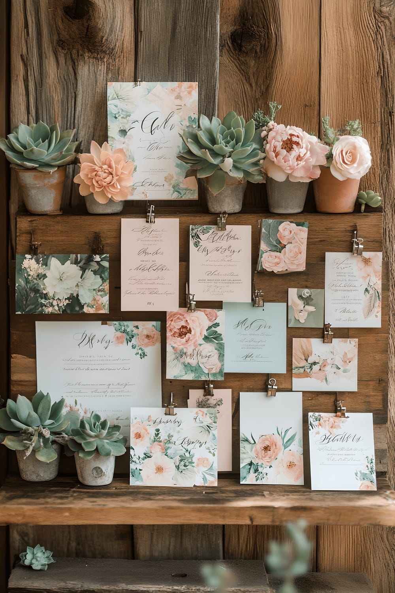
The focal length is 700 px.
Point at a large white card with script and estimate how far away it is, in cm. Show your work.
Pixel: (100, 365)
Opposite edges: (36, 352), (160, 377)
Size in the image = sqrt((160 - 36)^2 + (377 - 352)^2) = 126 px
Physical size ≈ 21.1 cm
Depth = focal length * physical size / size in the image = 700 * 21.1 / 126 = 117.2 cm
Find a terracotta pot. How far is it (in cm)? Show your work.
Pixel: (41, 189)
Opposite edges: (10, 165), (61, 212)
Size in the image = sqrt((61 - 10)^2 + (212 - 165)^2) = 69 px
Physical size ≈ 11.2 cm
Depth = focal length * physical size / size in the image = 700 * 11.2 / 69 = 113.6 cm
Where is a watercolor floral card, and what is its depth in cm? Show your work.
Pixel: (61, 283)
Opposite edges: (15, 283), (108, 283)
Size in the image = 108 - 15 = 93 px
Physical size ≈ 15.1 cm
Depth = focal length * physical size / size in the image = 700 * 15.1 / 93 = 113.7 cm
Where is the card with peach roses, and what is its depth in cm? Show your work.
Pixel: (270, 438)
Opposite edges: (270, 398), (271, 483)
Size in the image = sqrt((271 - 270)^2 + (483 - 398)^2) = 85 px
Physical size ≈ 14.1 cm
Depth = focal length * physical size / size in the image = 700 * 14.1 / 85 = 116.1 cm
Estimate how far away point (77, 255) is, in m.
1.143
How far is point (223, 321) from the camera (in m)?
1.152
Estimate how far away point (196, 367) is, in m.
1.152
